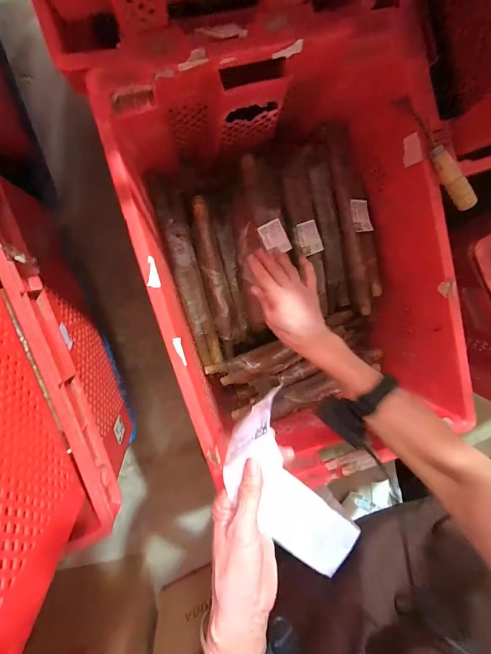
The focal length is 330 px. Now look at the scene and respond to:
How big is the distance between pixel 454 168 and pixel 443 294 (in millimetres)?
177

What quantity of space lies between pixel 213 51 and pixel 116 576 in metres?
1.182

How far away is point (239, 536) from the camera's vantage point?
0.284 meters

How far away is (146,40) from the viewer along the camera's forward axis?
39.6 cm

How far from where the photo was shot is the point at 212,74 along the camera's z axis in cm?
42.6

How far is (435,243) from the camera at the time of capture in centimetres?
48.7

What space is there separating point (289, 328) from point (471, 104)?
382mm

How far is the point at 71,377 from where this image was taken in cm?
50.7

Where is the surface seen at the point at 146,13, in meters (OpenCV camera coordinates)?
(-0.111, -0.352, 0.365)

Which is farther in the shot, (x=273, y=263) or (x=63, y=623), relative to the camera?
(x=63, y=623)

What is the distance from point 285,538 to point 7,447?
315 millimetres

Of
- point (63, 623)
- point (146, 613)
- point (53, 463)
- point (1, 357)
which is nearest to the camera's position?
point (1, 357)

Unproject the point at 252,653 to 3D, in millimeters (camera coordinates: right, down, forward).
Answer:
(6, 265, 269)

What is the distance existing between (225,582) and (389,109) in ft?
2.057

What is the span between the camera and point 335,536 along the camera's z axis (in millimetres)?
369

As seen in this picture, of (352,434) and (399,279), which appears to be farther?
(399,279)

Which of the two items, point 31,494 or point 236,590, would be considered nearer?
point 236,590

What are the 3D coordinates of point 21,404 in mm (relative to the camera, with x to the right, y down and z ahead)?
(-281, 97, 413)

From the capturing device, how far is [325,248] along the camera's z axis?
0.636 meters

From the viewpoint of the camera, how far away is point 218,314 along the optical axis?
616mm

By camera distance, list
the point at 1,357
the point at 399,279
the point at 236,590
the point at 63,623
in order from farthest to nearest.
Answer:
the point at 63,623 → the point at 399,279 → the point at 1,357 → the point at 236,590

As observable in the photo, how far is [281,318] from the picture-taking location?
0.442 m

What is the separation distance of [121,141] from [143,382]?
0.641m
